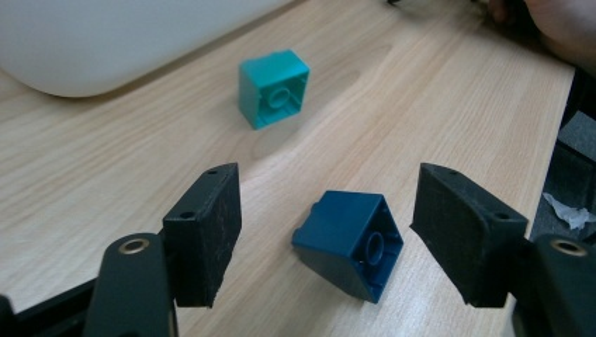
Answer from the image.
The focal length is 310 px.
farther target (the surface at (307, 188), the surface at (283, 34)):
the surface at (283, 34)
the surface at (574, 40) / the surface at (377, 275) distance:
269 millimetres
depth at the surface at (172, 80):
180 millimetres
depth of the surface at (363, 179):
164 millimetres
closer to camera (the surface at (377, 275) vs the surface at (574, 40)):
the surface at (377, 275)
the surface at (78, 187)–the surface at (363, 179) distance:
137 millimetres
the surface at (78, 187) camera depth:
136 millimetres
